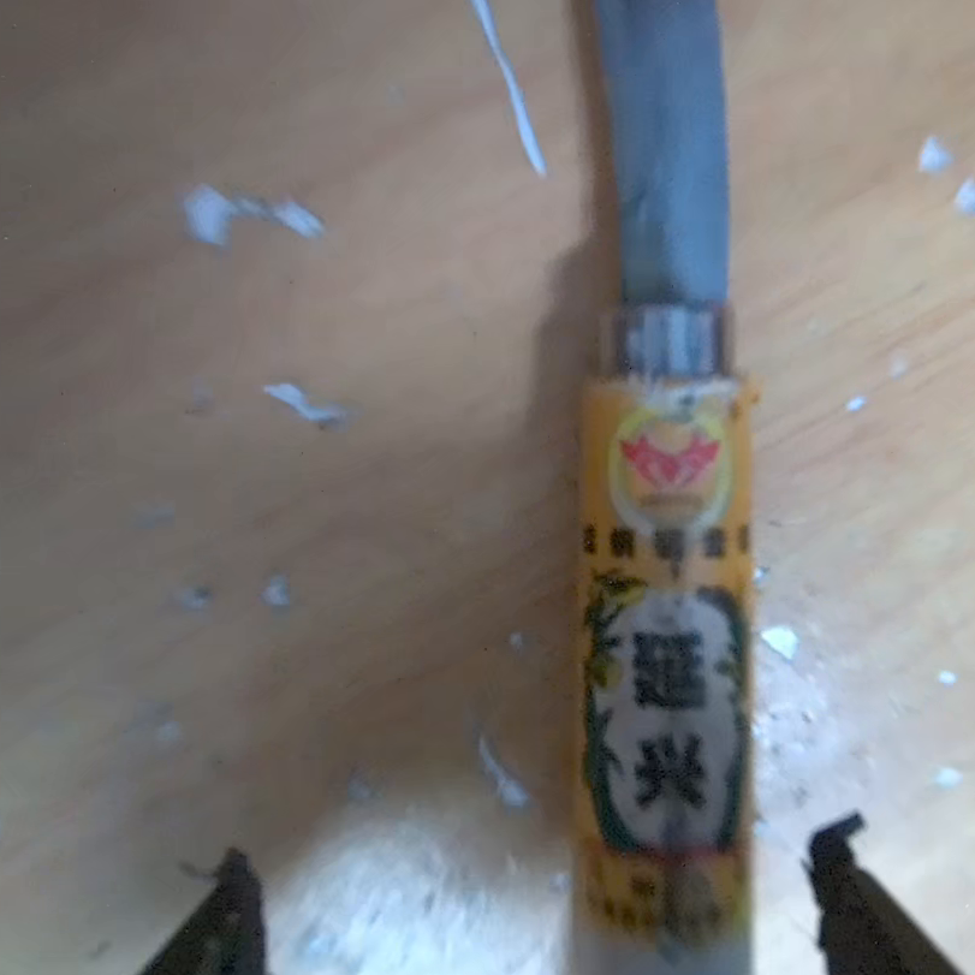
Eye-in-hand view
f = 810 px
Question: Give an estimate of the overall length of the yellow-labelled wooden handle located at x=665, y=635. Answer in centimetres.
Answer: 6.1 centimeters

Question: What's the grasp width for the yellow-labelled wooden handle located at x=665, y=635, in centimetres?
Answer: 2.0 centimeters

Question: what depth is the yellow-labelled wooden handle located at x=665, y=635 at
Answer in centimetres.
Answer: 9.2 centimeters

